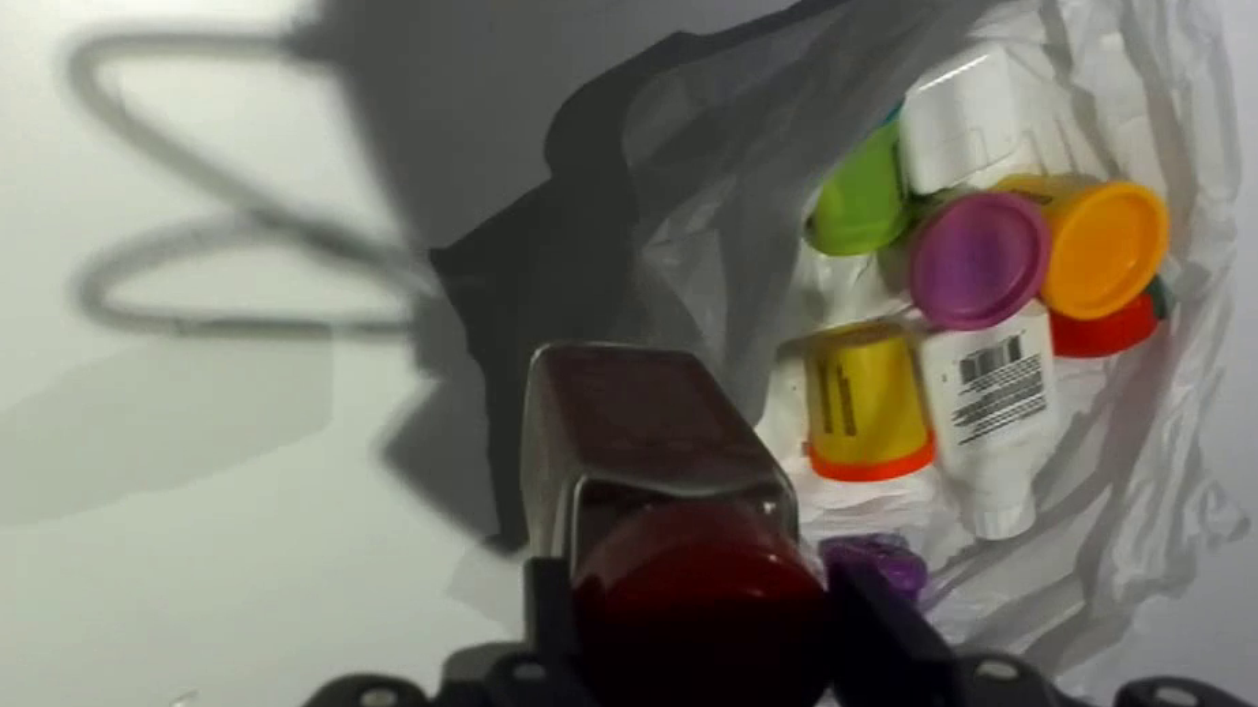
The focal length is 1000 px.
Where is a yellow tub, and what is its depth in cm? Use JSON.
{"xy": [868, 397], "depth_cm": 39.9}
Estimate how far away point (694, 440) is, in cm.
19.1
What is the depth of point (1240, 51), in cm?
40.3
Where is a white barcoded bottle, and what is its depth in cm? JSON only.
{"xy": [995, 405], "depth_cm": 41.5}
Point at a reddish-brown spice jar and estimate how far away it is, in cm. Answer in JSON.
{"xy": [653, 405], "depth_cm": 20.8}
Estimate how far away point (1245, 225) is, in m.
0.441
